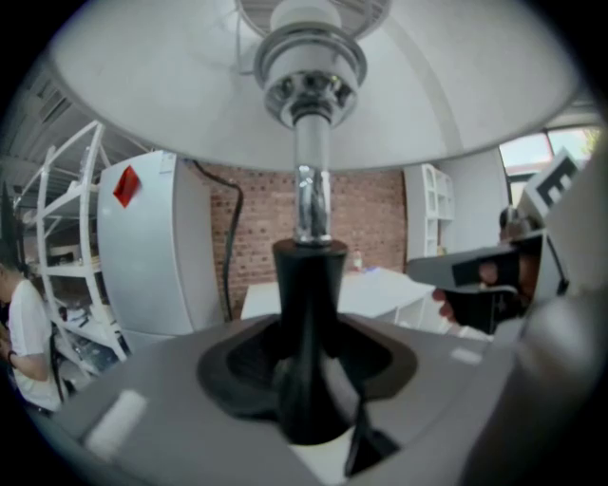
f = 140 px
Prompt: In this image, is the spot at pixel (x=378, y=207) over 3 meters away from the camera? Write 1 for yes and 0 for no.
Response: 0

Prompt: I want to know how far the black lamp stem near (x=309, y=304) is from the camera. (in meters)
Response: 0.068 meters

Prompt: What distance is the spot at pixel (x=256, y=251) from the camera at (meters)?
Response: 1.102 meters

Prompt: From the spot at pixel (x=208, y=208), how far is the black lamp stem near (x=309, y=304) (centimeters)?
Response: 109.9 centimeters

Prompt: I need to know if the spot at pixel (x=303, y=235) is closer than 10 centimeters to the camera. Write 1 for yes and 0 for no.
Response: 1

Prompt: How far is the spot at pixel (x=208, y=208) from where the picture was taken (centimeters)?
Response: 88.5 centimeters

